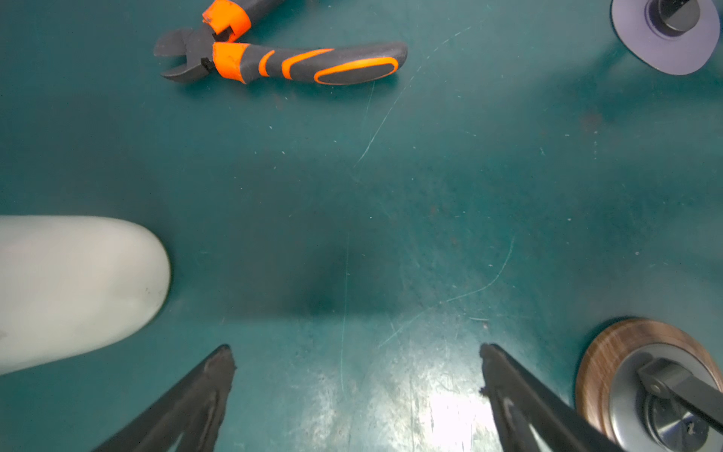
Please tell me the depth of the point at (334, 214) as seen from the camera. A rough figure will do.
161 millimeters

The point at (334, 214) to the point at (168, 412), how far? A rough figure will do.
113 millimeters

Estimate how far from the lens the point at (63, 412) is. A rough figure will do.
140 millimeters

Judging from the image, how far is the point at (174, 392) from the point at (427, 368)? A rough figure will do.
129 millimeters

